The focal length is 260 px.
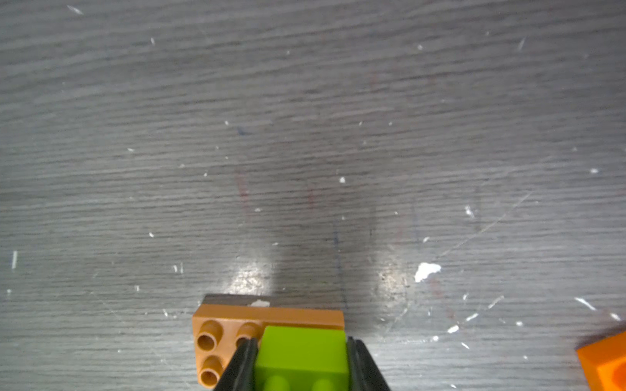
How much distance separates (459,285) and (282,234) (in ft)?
0.243

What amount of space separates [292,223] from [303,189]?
1.3 cm

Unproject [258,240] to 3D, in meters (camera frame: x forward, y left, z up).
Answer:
(0.106, 0.023, -0.017)

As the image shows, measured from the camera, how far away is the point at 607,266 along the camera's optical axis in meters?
0.098

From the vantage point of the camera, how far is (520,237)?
0.324 feet

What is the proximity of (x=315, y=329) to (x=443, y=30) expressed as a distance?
4.14 inches

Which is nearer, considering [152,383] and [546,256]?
[546,256]

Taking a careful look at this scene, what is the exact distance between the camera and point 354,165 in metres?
0.098

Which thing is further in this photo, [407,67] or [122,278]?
[122,278]

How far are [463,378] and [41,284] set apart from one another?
19.6 centimetres

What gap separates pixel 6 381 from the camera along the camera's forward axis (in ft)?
0.423

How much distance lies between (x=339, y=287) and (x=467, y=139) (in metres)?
0.072

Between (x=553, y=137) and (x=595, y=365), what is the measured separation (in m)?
0.084

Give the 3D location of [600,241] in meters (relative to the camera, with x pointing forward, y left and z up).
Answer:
(0.097, -0.107, -0.016)

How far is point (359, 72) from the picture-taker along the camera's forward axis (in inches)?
3.65

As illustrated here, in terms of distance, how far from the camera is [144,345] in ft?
0.390

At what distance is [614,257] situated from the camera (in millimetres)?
98

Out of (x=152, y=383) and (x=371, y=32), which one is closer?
(x=371, y=32)

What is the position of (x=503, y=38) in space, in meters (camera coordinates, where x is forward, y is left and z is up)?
(0.088, -0.063, 0.048)

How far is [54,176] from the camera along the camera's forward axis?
0.107 metres

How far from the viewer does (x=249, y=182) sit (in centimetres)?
10.2
